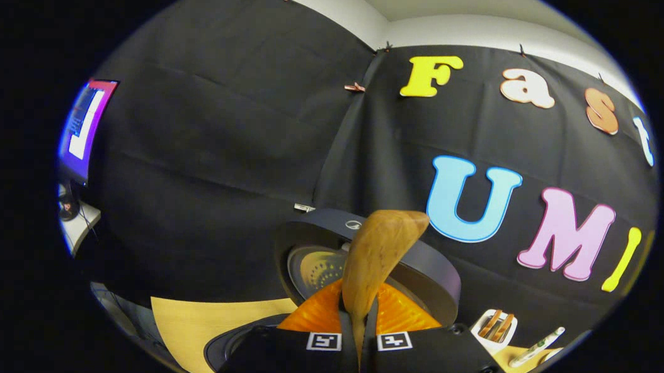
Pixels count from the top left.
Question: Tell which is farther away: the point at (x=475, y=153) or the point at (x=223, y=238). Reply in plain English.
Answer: The point at (x=223, y=238).

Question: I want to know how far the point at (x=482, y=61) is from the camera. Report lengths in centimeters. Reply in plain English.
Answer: About 55.2cm.

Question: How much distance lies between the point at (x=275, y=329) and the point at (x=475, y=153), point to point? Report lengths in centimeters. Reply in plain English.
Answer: Close to 77.3cm.

